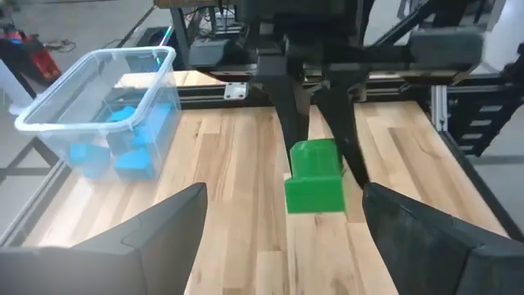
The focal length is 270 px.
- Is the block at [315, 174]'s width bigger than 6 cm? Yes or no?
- No.
